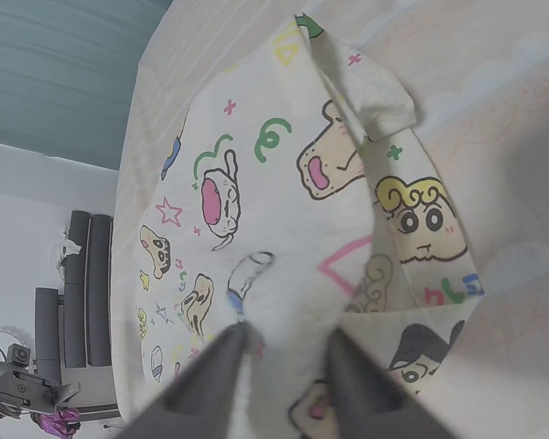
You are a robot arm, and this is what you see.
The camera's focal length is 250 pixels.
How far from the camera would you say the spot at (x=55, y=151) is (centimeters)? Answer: 159.8 cm
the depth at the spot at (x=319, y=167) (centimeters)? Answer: 8.8 cm
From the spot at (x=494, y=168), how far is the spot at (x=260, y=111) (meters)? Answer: 0.103 m
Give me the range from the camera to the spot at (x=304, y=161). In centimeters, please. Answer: 8.8 cm
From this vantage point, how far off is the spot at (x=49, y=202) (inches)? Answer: 60.2 in
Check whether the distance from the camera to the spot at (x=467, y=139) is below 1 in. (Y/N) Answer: N
